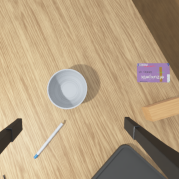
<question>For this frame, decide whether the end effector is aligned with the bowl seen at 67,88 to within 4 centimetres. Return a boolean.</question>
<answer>true</answer>
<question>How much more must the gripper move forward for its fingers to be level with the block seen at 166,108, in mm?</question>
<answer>Around 179 millimetres to go.</answer>
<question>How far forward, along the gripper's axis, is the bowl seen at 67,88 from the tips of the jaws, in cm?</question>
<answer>27.4 centimetres along the approach axis.</answer>
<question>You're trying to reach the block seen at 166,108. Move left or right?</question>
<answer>Right, I think.</answer>
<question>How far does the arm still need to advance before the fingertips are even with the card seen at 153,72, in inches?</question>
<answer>Around 10.0 inches to go.</answer>
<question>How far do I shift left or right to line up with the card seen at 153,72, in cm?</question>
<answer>Something like 22.1 centimetres right.</answer>
